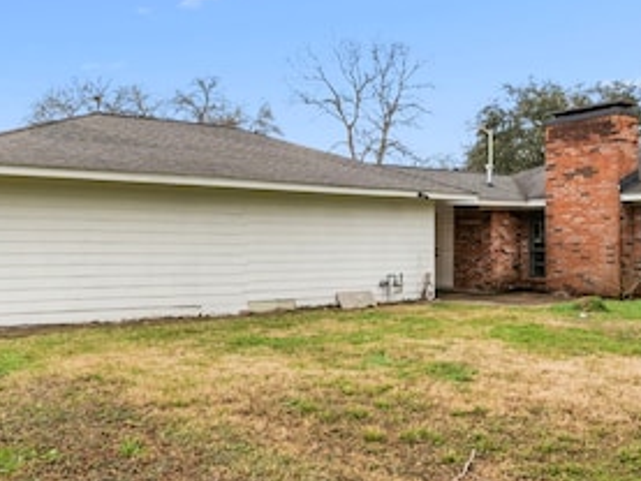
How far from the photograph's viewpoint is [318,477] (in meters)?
3.84

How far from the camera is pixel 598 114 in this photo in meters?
14.8

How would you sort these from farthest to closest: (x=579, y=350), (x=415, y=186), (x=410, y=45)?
(x=410, y=45) > (x=415, y=186) > (x=579, y=350)

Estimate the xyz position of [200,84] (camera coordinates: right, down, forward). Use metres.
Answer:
(-5.89, -7.57, 33.61)

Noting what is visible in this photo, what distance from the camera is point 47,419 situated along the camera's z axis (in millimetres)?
4918

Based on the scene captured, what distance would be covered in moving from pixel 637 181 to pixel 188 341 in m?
10.7

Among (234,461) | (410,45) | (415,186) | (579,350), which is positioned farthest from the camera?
(410,45)

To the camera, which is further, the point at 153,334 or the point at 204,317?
the point at 204,317

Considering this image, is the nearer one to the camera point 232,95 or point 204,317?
point 204,317

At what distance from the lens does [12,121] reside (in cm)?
2957

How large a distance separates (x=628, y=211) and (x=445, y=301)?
441cm

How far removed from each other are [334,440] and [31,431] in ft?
6.71

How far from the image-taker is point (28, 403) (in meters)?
5.37

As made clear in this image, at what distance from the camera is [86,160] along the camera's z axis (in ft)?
32.2

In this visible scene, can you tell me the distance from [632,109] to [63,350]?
12451mm

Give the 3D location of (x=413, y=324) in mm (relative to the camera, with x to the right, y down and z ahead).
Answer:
(1357, 1260, 10473)

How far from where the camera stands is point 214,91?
33740 mm

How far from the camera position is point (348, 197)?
42.7 ft

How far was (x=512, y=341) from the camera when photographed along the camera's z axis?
8818 mm

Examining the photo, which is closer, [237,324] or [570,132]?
[237,324]

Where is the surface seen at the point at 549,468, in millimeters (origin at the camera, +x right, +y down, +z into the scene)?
(1298, 1302, 4054)

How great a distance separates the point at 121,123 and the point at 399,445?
1011 cm

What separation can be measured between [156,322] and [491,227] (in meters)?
9.03
